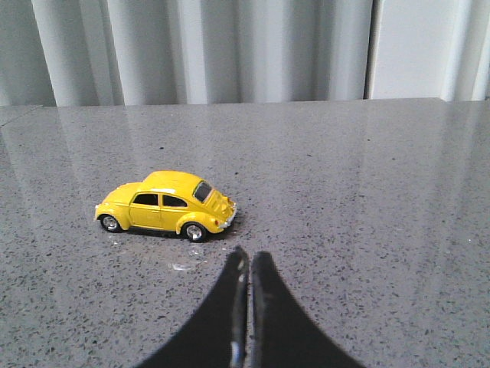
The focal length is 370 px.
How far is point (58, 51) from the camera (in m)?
0.641
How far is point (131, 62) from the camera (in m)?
0.642
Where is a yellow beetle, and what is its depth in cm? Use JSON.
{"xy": [172, 201], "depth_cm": 27.8}
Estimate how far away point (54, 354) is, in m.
0.197
